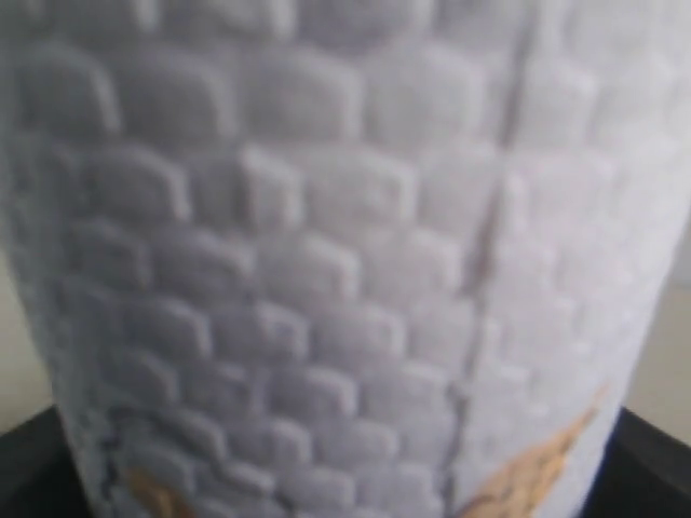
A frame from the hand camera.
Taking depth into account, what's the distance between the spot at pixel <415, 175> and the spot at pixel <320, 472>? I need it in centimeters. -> 3.2
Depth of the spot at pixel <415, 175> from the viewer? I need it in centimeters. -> 4.2
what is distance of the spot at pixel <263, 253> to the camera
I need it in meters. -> 0.045
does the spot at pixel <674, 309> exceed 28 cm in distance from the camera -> yes
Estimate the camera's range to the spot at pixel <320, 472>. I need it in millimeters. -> 54
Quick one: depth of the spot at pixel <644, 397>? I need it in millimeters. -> 367
